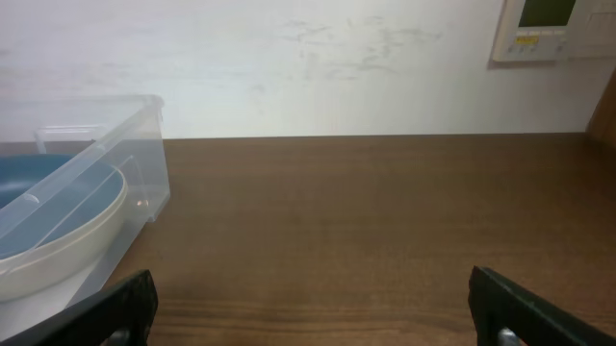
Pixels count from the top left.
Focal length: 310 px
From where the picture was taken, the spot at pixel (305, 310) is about 28 centimetres away.
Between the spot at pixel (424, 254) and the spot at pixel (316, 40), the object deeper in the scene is the spot at pixel (316, 40).
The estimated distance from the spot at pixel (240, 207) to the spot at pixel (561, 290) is 36 centimetres.
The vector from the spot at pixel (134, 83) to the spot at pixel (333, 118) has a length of 38 centimetres.
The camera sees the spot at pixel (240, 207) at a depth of 42 centimetres.
